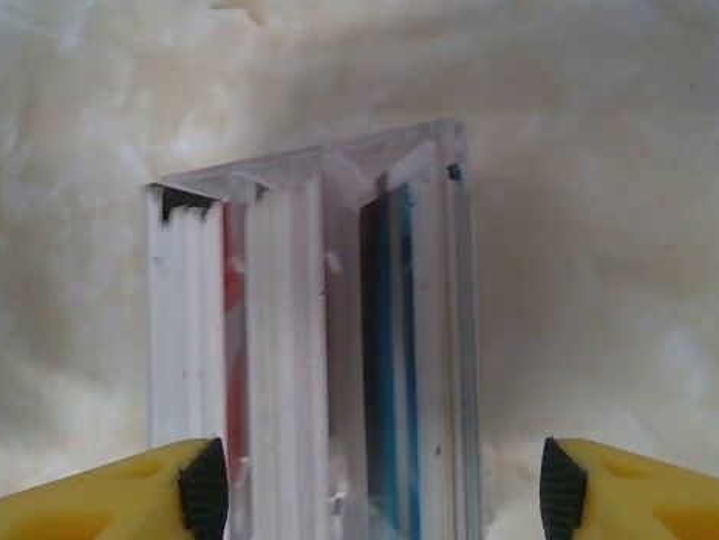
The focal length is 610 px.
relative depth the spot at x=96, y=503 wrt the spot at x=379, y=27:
-115 mm
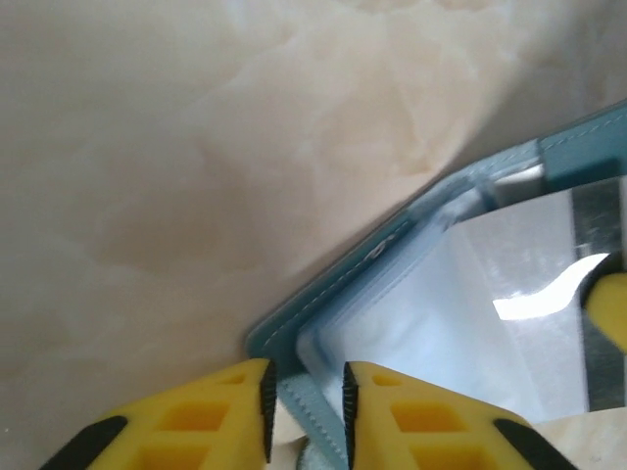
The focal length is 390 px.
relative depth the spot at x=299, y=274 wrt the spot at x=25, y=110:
31 mm
